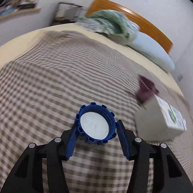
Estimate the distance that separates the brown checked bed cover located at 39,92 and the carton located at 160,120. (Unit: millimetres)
244

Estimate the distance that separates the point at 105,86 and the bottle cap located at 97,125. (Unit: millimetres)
145

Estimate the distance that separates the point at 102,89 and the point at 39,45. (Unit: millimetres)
285

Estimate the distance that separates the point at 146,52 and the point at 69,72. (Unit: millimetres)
1091

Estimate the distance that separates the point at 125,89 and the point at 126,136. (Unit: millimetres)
217

